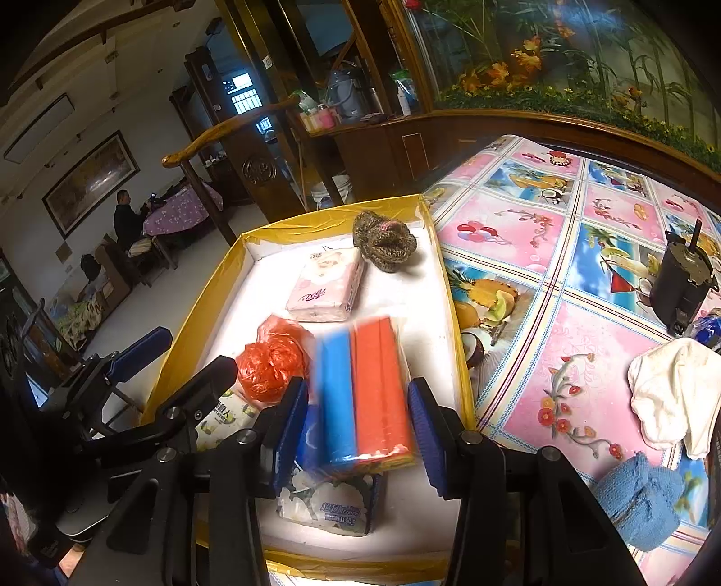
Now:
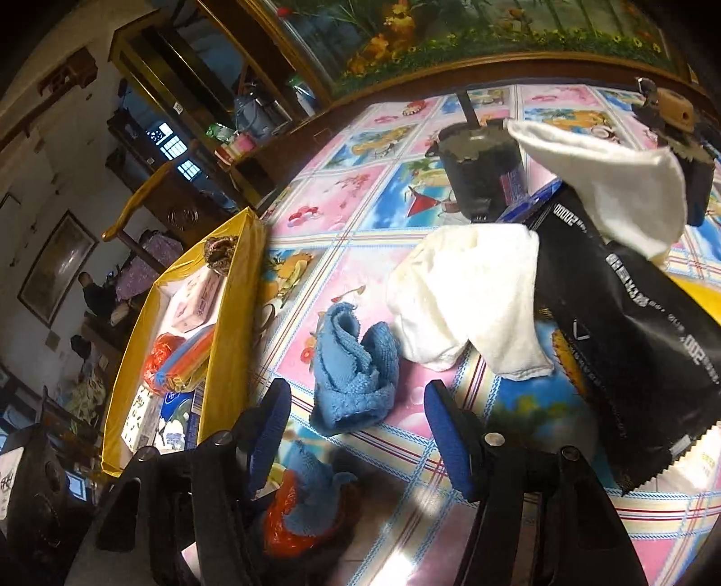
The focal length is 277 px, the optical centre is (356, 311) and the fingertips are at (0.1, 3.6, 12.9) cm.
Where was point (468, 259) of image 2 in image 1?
[700, 373]
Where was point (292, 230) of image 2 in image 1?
[469, 244]
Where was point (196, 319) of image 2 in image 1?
[337, 314]
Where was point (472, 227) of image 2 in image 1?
[704, 349]
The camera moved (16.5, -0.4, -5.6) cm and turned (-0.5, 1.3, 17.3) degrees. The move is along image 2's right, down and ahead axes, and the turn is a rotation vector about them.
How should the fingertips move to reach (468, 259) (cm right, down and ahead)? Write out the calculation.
Same point in image 1: (700, 373)
Lens distortion: too large to triangulate
Estimated depth ≈ 11.8 cm
Right of the camera ≈ 5.1 cm
Down from the camera ≈ -2.4 cm
From the fingertips = (right, down, depth) - fingertips = (5.1, -2.4, 11.8) - (0.1, 3.6, 12.9) = (5.0, -6.0, -1.1) cm
Between the fingers? no
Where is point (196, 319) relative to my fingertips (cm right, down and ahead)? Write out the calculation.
Same point in image 1: (337, 314)
Lens distortion: too large to triangulate
Estimated depth ≈ 28.2 cm
Right of the camera ≈ -18.4 cm
Down from the camera ≈ 0.9 cm
From the fingertips = (right, down, depth) - fingertips = (-18.4, 0.9, 28.2) - (0.1, 3.6, 12.9) = (-18.5, -2.7, 15.3) cm
Between the fingers? no
